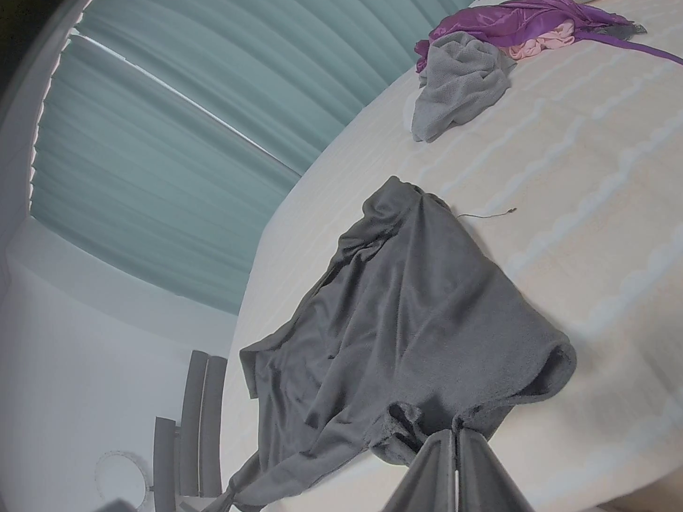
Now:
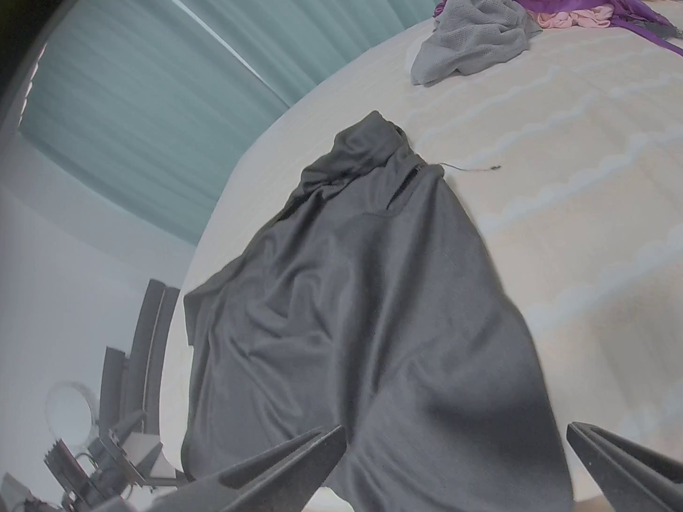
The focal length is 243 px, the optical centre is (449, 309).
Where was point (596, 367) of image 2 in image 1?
[634, 364]
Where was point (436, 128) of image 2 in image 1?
[450, 182]
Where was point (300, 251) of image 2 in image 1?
[352, 310]
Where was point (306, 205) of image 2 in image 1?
[348, 268]
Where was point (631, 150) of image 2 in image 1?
[624, 166]
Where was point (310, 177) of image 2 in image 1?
[347, 243]
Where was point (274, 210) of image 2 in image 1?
[317, 276]
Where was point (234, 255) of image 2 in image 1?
[283, 320]
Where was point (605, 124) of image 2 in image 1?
[596, 147]
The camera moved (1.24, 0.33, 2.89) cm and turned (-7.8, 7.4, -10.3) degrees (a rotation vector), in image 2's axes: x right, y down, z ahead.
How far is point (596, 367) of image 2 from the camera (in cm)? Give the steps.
Same point in image 1: (634, 364)
Lens distortion: too large to triangulate
Estimated depth: about 11.7 cm
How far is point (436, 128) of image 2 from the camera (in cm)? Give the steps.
Same point in image 1: (450, 182)
Lens distortion: too large to triangulate
Estimated depth: about 23.3 cm
